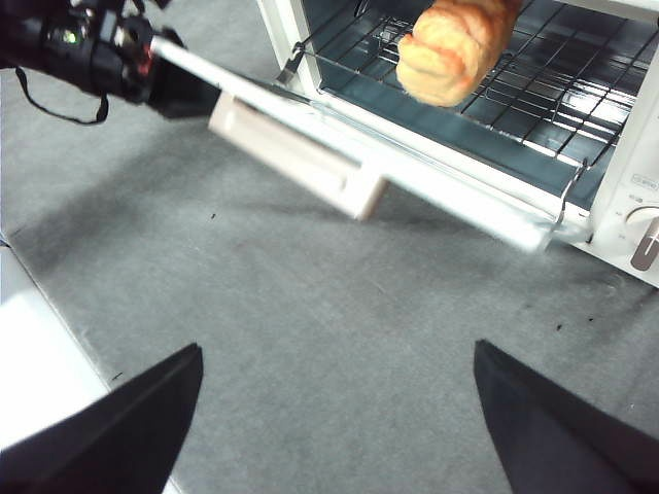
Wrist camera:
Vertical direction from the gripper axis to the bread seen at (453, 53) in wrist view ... up
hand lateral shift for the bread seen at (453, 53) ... right 7.7cm
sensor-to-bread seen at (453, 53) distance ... 31.2cm
